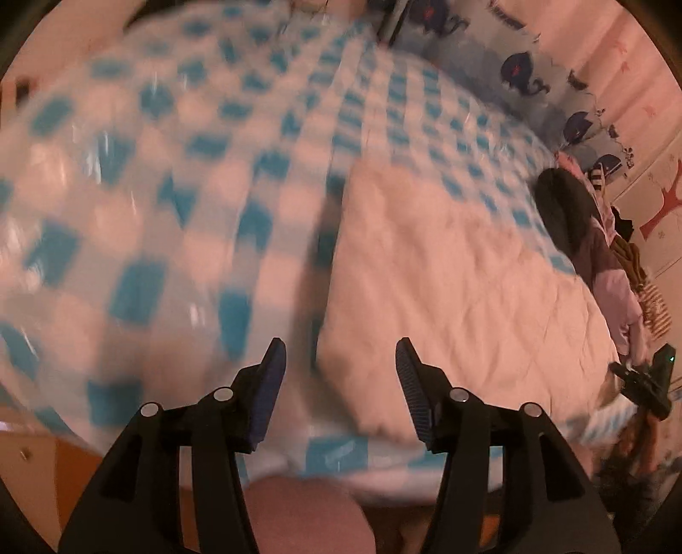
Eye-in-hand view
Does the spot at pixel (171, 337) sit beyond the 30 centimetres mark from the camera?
No.
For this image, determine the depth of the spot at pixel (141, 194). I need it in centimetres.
19.9 centimetres.
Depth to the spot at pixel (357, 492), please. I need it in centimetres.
17.6 centimetres.
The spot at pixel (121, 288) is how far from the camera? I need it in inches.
6.2 inches.
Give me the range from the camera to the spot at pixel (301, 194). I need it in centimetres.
30.4 centimetres.
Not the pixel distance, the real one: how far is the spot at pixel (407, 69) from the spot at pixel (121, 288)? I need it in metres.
0.930 metres.
